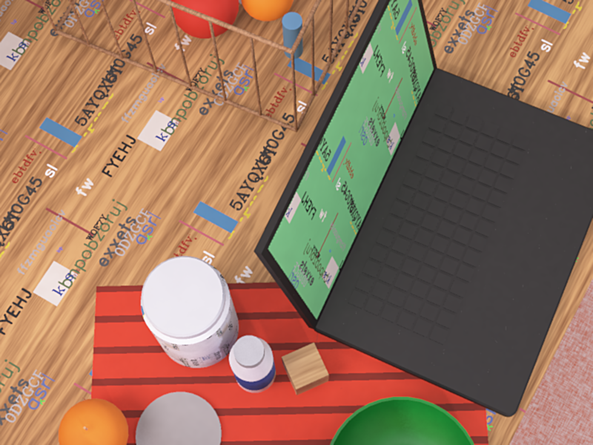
Operator: Say the depth of the jar seen at <190, 311>.
[A] 19.4 in
[B] 38.7 in
[C] 77.1 in
Robot: B
Operator: Is the camera closer to the spot at pixel <443, 143> than to the bottle seen at <253, 363>?
[A] No
[B] Yes
Robot: A
Operator: Determine whether the spot at pixel <323, 93> is positioned at a distance of less than 30 in from the camera.
[A] Yes
[B] No
Robot: B
Operator: Give me the depth of the spot at pixel <214, 21>.
[A] 85.2 in
[B] 40.5 in
Robot: B
Operator: How far is the cube seen at <305, 368> away from the cylinder seen at <292, 32>?
[A] 8.5 in
[B] 15.1 in
[C] 4.8 in
Robot: B
Operator: How far does the camera sit from the cylinder seen at <292, 32>?
[A] 4.6 in
[B] 9.9 in
[C] 21.3 in
[D] 46.0 in
Robot: D
Operator: Work out how far the bottle seen at <253, 363> is from the jar seen at <190, 311>.
[A] 6.5 in
[B] 13.4 in
[C] 3.1 in
Robot: C
Operator: Estimate the true distance between the spot at pixel <443, 143> and the spot at pixel <367, 312>.
[A] 20.3 in
[B] 8.6 in
[C] 13.2 in
Robot: B
